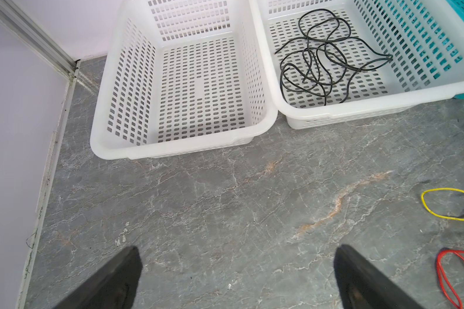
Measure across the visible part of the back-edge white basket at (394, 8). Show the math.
True size ≈ 26.3 cm
Opposite edges: (262, 52), (460, 19)
Size in pixels = √((460 - 262)² + (52 - 19)²) = 201 px
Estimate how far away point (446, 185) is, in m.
0.29
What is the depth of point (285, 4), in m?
0.44
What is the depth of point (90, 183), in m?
0.37
